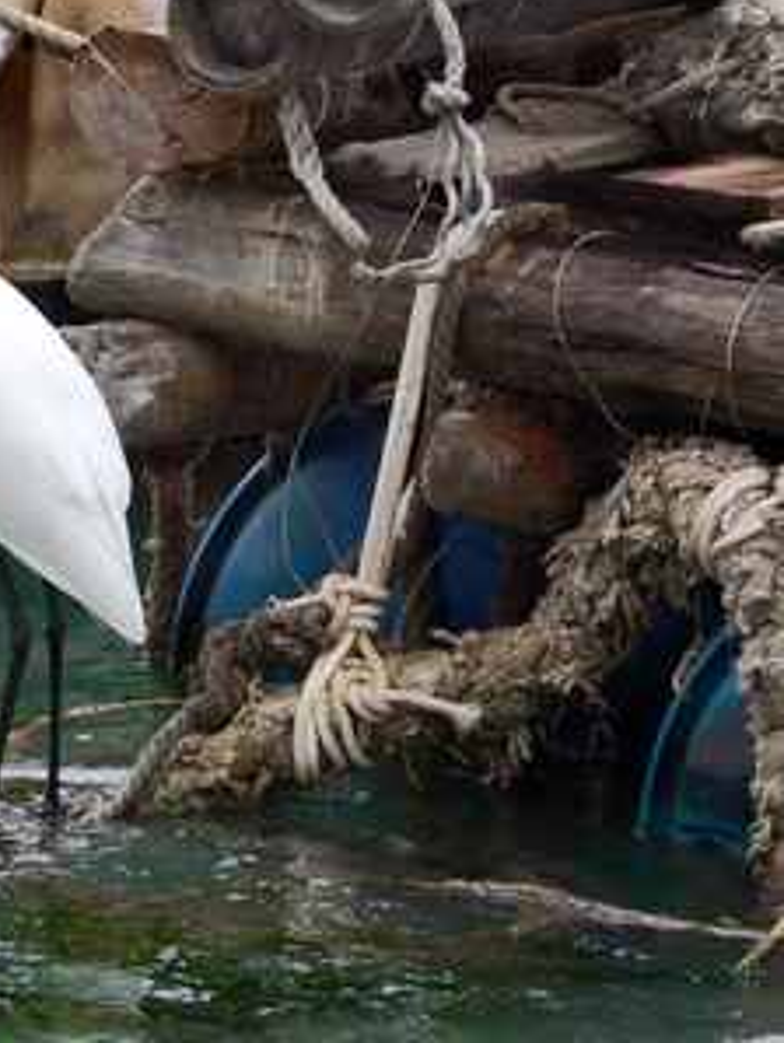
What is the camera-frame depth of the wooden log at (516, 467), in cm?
1484.4
